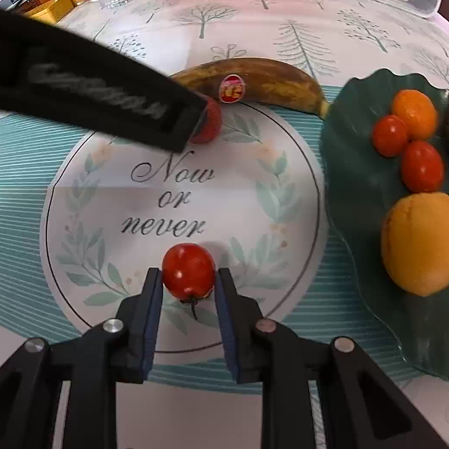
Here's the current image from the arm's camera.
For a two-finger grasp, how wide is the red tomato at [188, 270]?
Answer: 29 millimetres
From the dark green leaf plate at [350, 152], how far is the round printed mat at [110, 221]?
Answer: 164 millimetres
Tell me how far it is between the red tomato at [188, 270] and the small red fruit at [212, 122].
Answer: 98 millimetres
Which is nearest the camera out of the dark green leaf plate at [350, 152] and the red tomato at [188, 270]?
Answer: the red tomato
